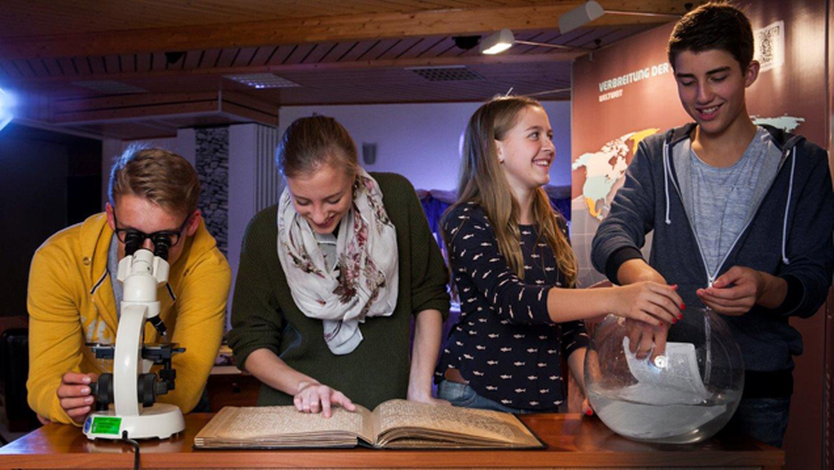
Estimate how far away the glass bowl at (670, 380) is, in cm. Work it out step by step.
Edge pixels: (584, 376), (744, 376)
Real size ≈ 30.2 cm
Apparent size = 744 − 584 = 160 px
Focal length ≈ 800 px
Distance from the camera = focal length × real size ÷ apparent size = 800 × 30.2 ÷ 160 = 151.0 cm
